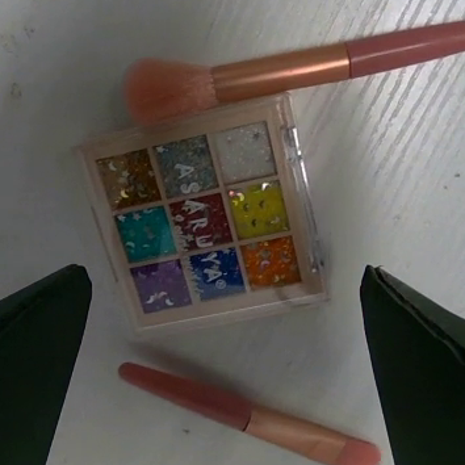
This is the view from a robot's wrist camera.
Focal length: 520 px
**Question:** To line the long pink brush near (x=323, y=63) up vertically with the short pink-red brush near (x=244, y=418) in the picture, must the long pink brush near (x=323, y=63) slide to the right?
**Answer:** no

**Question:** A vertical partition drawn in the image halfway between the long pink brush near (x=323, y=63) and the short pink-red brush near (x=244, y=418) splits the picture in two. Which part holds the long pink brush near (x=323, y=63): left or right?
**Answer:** right

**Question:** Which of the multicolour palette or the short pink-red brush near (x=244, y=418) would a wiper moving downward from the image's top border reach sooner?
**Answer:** the multicolour palette

